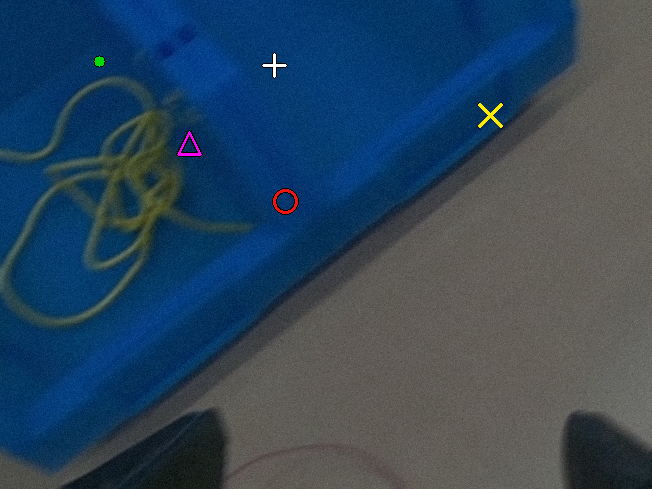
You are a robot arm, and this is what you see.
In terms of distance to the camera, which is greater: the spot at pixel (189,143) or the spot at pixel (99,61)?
spot at pixel (99,61)
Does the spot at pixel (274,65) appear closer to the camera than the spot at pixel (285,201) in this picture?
no
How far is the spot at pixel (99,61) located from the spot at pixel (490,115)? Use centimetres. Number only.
23.8
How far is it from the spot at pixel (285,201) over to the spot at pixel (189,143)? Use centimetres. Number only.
9.5
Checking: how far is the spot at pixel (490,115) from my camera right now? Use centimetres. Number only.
37.9
